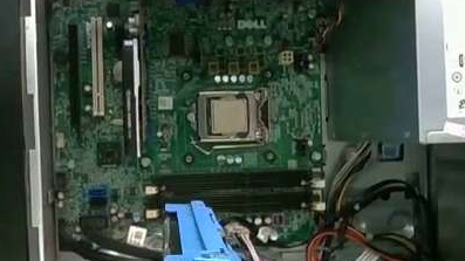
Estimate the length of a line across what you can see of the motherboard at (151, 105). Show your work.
True span ≈ 24.4 cm
Opposite edges: (54, 105), (322, 105)
Span in pixels = 322 - 54 = 268 px
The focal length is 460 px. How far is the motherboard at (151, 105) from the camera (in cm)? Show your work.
Distance from the camera = focal length × true span / span in pixels = 460 × 24.4 / 268 = 41.9 cm
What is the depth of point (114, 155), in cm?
41.4
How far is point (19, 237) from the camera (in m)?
0.258
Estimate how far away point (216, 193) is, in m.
0.417
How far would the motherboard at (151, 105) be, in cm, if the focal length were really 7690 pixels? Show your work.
Distance from the camera = focal length × true span / span in pixels = 7690 × 24.4 / 268 = 700.1 cm
